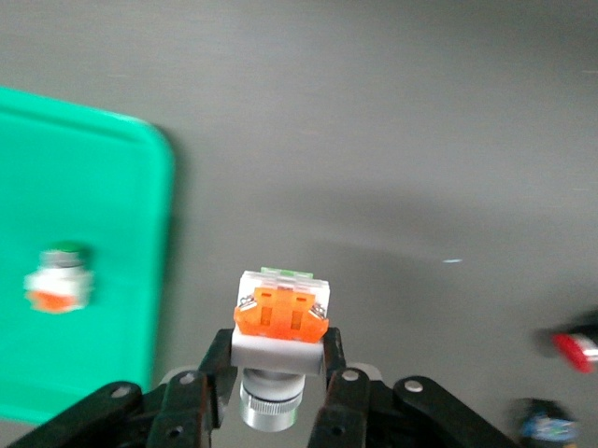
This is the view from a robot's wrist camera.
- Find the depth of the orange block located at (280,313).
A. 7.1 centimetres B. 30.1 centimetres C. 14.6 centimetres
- C. 14.6 centimetres
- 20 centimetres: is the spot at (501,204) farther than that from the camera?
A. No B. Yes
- B. Yes
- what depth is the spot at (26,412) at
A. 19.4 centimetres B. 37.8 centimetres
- B. 37.8 centimetres
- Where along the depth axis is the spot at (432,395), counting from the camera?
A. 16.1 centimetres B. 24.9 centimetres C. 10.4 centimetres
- C. 10.4 centimetres
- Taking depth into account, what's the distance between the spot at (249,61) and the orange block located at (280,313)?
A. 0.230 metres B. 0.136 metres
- A. 0.230 metres
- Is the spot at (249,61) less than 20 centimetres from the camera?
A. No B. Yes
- A. No
